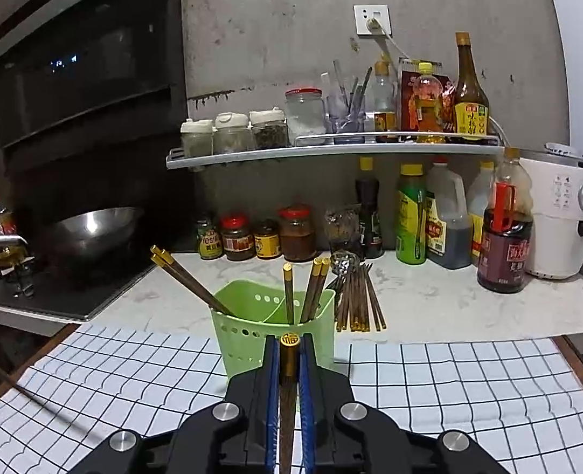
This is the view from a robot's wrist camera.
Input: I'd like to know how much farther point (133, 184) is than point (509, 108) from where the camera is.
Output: It's 23 centimeters farther away.
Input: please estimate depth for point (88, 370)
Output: 44 centimeters, roughly.
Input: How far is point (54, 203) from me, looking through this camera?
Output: The camera is 100 centimeters from point (54, 203).
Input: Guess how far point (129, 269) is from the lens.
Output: That's 84 centimeters.
